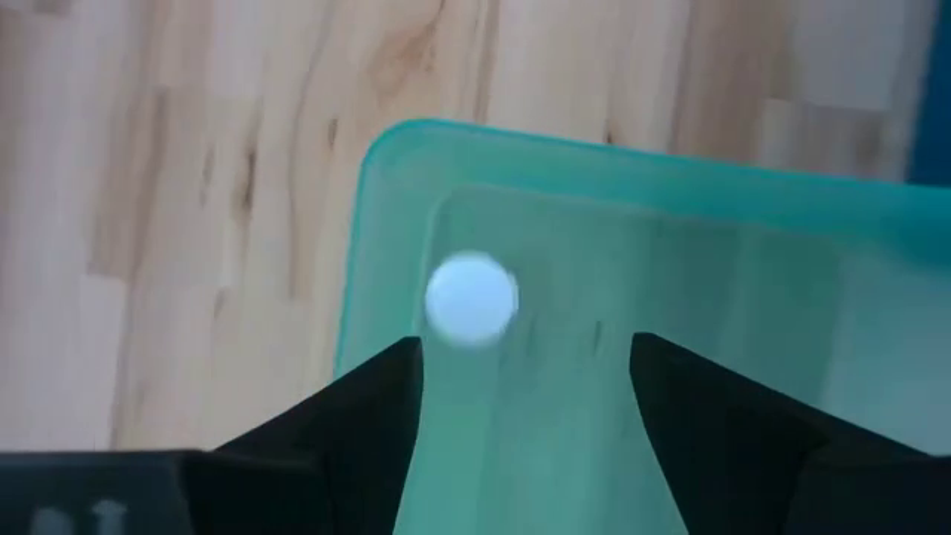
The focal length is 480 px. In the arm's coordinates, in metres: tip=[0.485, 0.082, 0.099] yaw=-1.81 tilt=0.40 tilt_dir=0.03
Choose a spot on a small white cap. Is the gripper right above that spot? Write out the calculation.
Small white cap: pixel (470, 289)
Spot straight below the gripper: (530, 325)
Error right in the image: about -0.016 m
Error up in the image: about 0.015 m
Image right, in the arm's axes = (cos(yaw), sin(yaw)) = (cos(-1.81), sin(-1.81)) = (-0.237, -0.972)
Image up, in the arm's axes = (-sin(yaw), cos(yaw)) = (0.972, -0.237)
Move = error right * image right + error up * image up = -0.016 * (-0.237, -0.972) + 0.015 * (0.972, -0.237) = (0.018, 0.012) m
New position = tip + move = (0.485, 0.082) + (0.018, 0.012) = (0.503, 0.094) m
Distance to move = sqrt(0.018^2 + 0.012^2) = 0.022 m
Lined up (within 0.02 m)? 0.022 >= 0.02, so no
